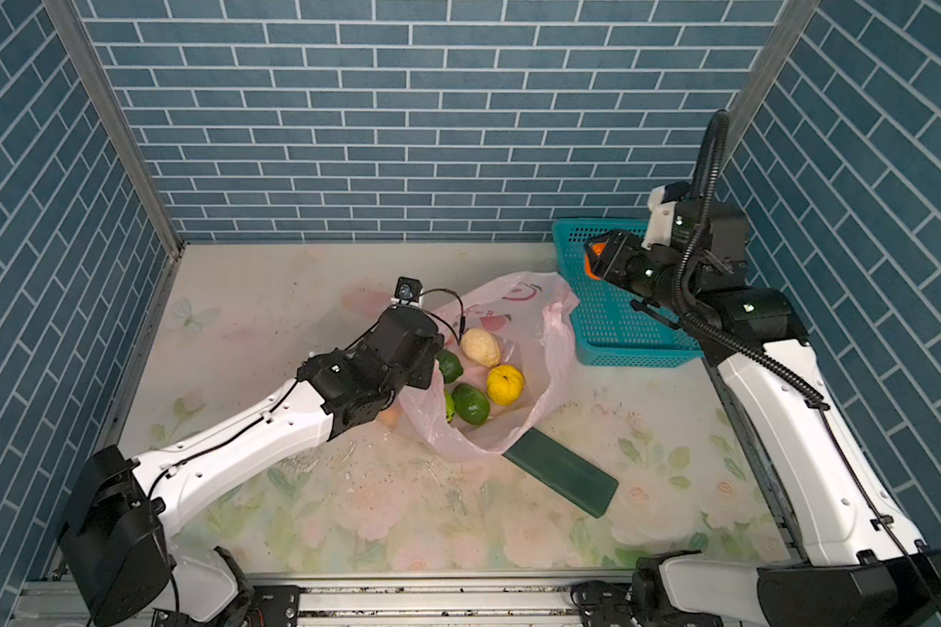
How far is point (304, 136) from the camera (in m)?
1.051
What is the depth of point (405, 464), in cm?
89.7
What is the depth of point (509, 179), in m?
1.153
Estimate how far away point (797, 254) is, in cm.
87.8
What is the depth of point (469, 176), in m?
1.133
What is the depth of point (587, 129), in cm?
104.7
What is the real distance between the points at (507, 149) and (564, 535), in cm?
73.1
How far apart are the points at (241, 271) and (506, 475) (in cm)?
73.1
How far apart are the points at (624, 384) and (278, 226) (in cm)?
83.6
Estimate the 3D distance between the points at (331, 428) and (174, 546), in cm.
19.5
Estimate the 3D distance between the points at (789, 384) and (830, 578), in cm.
14.6
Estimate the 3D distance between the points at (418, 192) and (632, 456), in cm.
67.7
